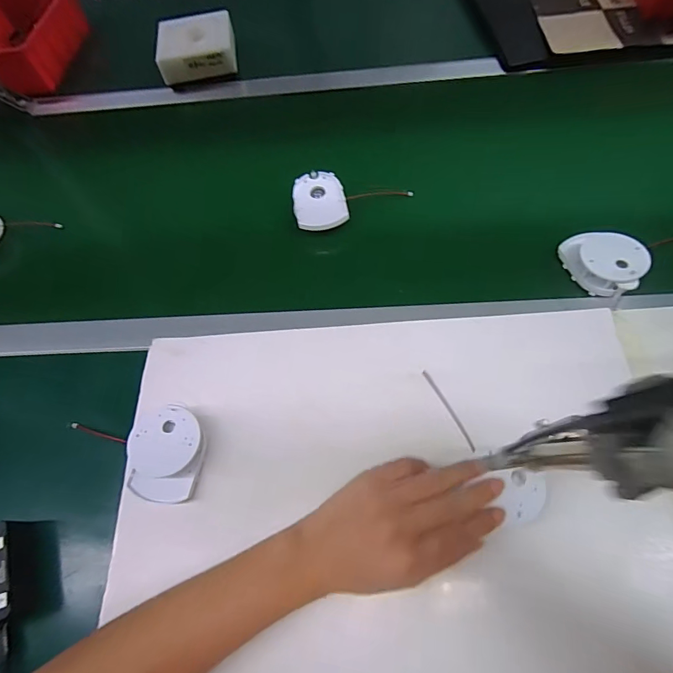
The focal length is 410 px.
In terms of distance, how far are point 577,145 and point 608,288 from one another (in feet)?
1.20

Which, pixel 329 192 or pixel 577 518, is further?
pixel 329 192

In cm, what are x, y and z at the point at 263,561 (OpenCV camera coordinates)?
(-5.6, 17.3, 31.2)

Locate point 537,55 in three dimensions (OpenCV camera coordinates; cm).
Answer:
(30.3, -42.4, 62.3)

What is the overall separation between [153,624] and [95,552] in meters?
0.15

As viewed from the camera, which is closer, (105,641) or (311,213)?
(105,641)

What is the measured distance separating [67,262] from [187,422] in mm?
621

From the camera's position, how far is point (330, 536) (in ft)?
0.98

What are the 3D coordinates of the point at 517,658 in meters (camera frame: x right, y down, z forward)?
(0.141, 0.251, 0.309)

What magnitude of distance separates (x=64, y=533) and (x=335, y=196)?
457mm

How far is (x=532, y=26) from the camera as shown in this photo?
638 mm

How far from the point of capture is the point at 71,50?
0.75m

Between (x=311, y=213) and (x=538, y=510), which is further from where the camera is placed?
(x=311, y=213)

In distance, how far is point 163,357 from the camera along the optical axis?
0.44m

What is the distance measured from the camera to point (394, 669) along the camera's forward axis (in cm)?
30.6

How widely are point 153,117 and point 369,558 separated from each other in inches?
36.75

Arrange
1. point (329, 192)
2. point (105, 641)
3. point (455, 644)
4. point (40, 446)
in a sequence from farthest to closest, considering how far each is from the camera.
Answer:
point (329, 192) > point (40, 446) > point (455, 644) > point (105, 641)

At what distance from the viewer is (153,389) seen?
430 millimetres

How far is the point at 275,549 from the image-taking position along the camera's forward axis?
1.033ft

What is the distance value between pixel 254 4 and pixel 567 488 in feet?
6.43

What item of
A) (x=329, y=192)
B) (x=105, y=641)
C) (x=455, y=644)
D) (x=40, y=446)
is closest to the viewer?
(x=105, y=641)

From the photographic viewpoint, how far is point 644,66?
1.921 ft

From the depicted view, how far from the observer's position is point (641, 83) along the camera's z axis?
0.59 metres
